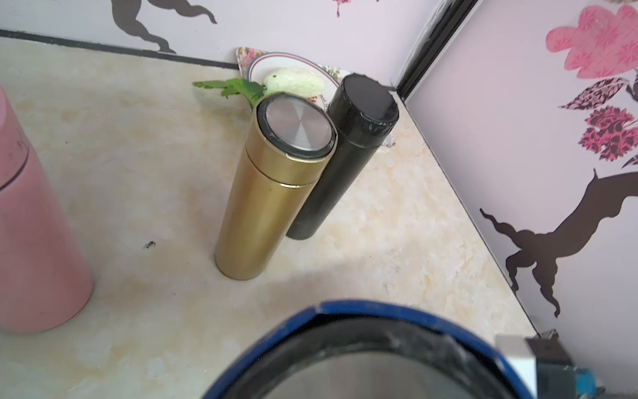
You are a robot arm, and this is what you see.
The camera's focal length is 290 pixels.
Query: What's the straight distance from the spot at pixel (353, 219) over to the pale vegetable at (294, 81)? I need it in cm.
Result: About 24.5 cm, straight-line.
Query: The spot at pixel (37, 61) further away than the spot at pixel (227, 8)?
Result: no
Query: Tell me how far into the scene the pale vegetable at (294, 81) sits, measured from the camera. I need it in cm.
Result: It's roughly 51.7 cm from the lens.
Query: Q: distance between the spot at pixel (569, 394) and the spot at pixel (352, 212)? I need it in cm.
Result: Best guess: 35.0 cm.
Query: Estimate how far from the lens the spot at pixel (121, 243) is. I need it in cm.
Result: It's about 34.2 cm away.
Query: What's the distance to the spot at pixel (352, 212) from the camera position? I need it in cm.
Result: 48.8 cm from the camera.
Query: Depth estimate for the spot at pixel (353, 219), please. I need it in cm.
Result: It's roughly 48.2 cm from the lens.
